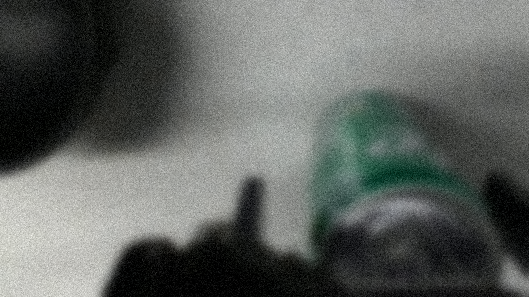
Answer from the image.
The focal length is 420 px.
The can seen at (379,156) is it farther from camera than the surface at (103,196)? No.
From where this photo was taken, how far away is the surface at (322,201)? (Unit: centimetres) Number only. 13.5
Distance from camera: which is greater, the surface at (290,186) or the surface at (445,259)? surface at (290,186)
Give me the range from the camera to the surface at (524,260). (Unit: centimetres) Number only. 12.8
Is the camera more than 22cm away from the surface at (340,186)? No.
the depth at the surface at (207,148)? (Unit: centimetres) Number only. 22.4
